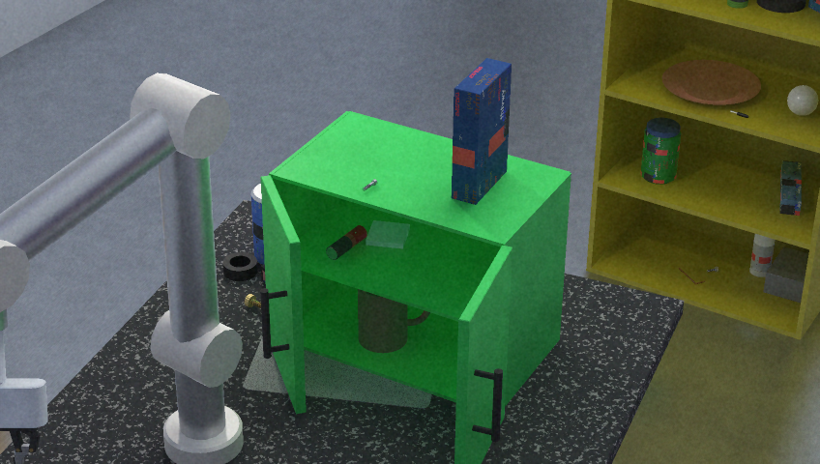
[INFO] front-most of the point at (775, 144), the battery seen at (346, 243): the battery seen at (346, 243)
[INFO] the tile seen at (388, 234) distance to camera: 236 centimeters
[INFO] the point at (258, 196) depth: 250 centimeters
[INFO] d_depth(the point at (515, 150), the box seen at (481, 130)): 266 centimeters
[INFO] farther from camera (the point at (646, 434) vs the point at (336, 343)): the point at (646, 434)
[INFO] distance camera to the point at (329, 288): 249 centimeters
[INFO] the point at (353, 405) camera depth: 228 centimeters
